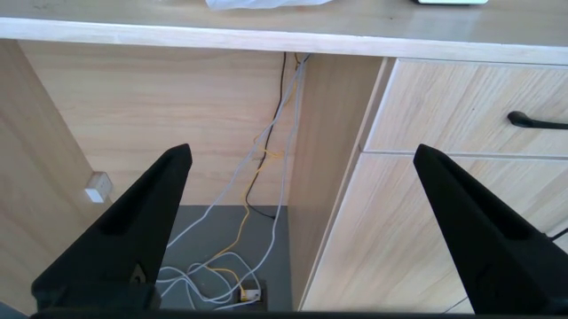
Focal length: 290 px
less depth (the spot at pixel (x=34, y=195) vs the spot at pixel (x=87, y=156)):
The spot at pixel (x=34, y=195).
less depth (the spot at pixel (x=540, y=289) vs the spot at pixel (x=261, y=131)):
The spot at pixel (x=540, y=289).
less depth (the spot at pixel (x=527, y=172) vs the spot at pixel (x=50, y=185)):
The spot at pixel (x=527, y=172).
distance camera to the spot at pixel (x=276, y=147):
993 mm.
